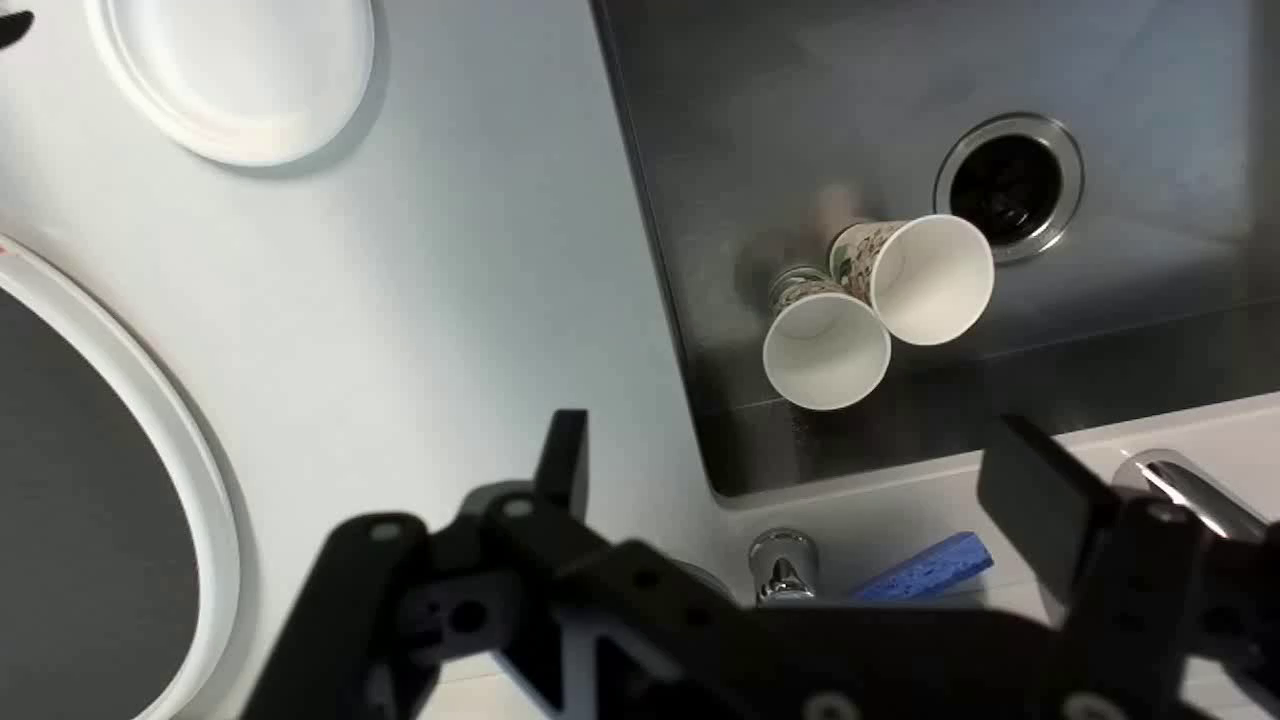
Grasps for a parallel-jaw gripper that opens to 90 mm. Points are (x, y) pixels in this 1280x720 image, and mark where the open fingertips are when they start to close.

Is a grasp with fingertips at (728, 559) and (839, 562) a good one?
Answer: Yes

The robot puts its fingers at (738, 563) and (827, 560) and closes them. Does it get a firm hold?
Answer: Yes

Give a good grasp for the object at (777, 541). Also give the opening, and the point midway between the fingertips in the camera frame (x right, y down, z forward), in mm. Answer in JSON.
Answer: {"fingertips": [[731, 562], [835, 561]], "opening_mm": 68, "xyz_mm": [91, 131, 483]}

